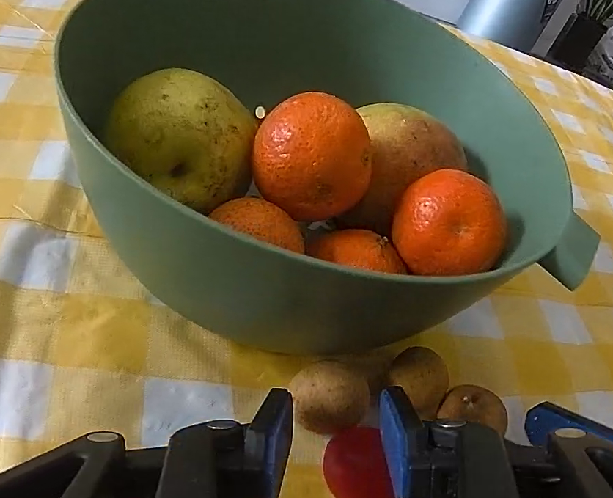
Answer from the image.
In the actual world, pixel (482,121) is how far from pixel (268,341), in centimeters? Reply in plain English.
Estimated: 15.0 cm.
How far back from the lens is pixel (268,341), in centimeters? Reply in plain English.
Depth: 17.0 cm.
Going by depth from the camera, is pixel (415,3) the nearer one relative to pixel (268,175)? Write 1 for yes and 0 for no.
0
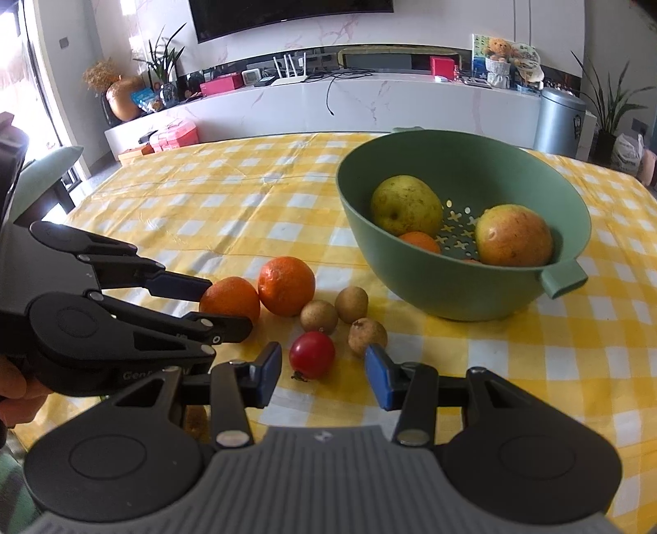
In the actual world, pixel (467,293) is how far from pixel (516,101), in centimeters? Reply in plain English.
Estimated: 162.4 cm.
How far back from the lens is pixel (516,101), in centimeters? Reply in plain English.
Depth: 115.5 cm.
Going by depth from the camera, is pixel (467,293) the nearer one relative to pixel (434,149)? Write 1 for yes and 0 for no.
1
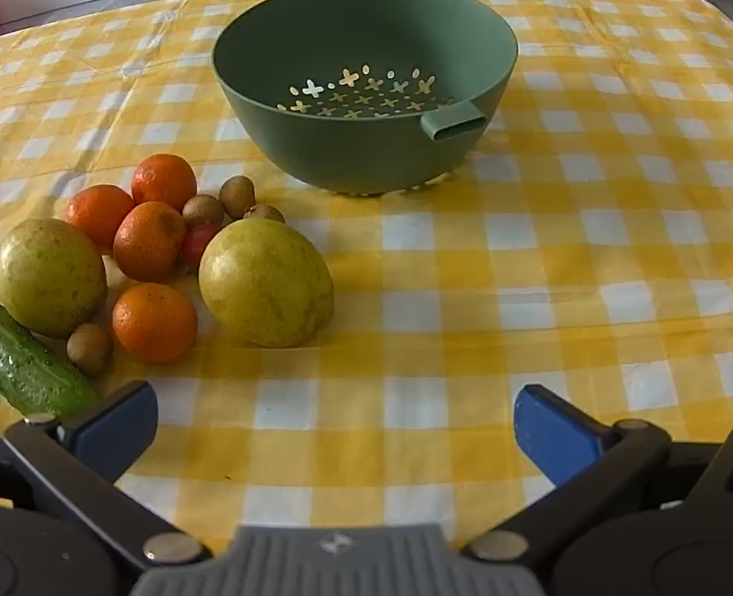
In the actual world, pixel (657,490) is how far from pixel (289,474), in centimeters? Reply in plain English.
Estimated: 18.9 cm.
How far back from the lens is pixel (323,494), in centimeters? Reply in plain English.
Depth: 23.9 cm.
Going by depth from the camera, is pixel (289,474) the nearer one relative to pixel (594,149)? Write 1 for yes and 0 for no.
1
